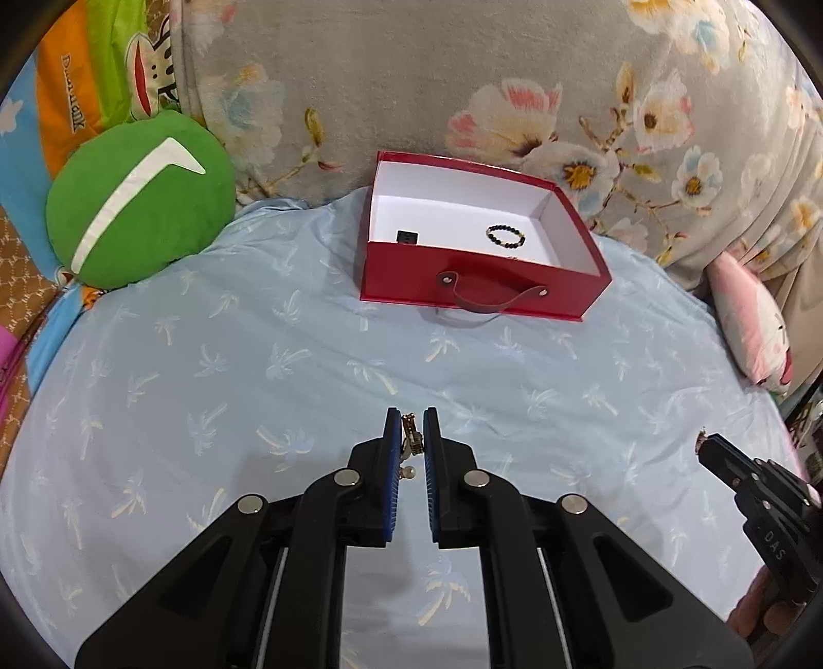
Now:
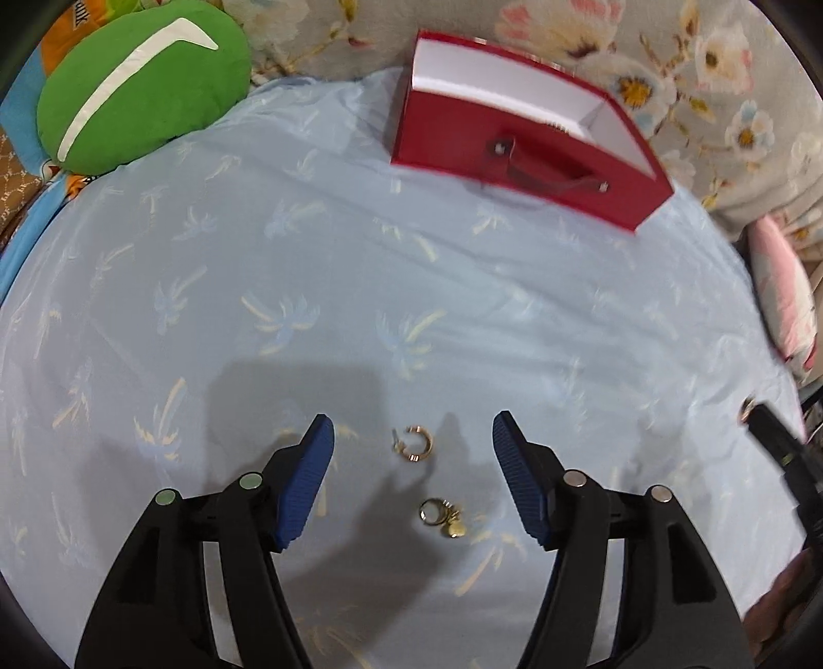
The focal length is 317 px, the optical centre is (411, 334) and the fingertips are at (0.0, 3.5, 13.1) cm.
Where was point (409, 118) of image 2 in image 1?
[371, 260]
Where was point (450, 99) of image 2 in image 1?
[402, 245]
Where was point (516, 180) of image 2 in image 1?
[464, 304]
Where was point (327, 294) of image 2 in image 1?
[318, 427]
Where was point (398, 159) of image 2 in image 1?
[366, 295]
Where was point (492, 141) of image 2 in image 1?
[440, 275]
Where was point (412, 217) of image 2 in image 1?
[377, 355]
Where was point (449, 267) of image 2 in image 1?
[406, 397]
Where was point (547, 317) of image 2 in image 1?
[485, 427]
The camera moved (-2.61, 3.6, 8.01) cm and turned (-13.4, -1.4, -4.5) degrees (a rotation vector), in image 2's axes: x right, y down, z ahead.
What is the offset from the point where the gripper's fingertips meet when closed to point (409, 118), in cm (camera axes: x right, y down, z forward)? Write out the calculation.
Same point in image 1: (371, 260)
Lens distortion: too large to triangulate
Depth ≈ 24.0 cm
Right of the camera ≈ -0.2 cm
Down from the camera ≈ -19.6 cm
From the fingertips = (right, down, depth) − fingertips = (-0.2, -19.6, 24.0) − (0.0, 3.5, 13.1) = (-0.2, -23.1, 10.9) cm
Would closing now pinch that exact spot? no
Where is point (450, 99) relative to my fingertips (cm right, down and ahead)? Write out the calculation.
Same point in image 1: (402, 245)
Lens distortion: too large to triangulate
Depth ≈ 21.7 cm
Right of the camera ≈ 3.4 cm
Down from the camera ≈ -20.3 cm
From the fingertips = (right, down, depth) − fingertips = (3.4, -20.3, 21.7) − (0.0, 3.5, 13.1) = (3.4, -23.8, 8.6) cm
Would closing now pinch that exact spot? no
